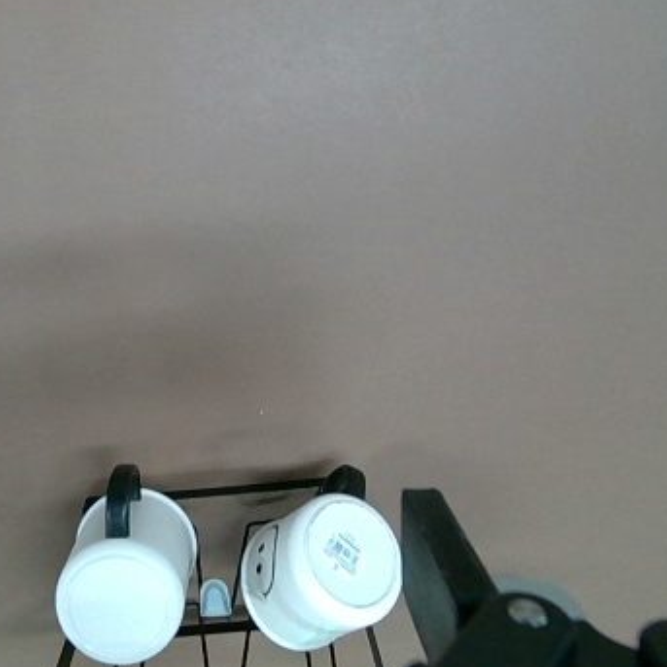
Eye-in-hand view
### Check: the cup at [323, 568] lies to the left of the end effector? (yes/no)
No.

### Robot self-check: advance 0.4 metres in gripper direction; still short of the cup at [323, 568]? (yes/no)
No.

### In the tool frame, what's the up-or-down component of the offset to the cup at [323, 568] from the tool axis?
Viewed through the wrist-mounted camera, the cup at [323, 568] is displaced vertically from the gripper's boresight by 0.206 metres down.

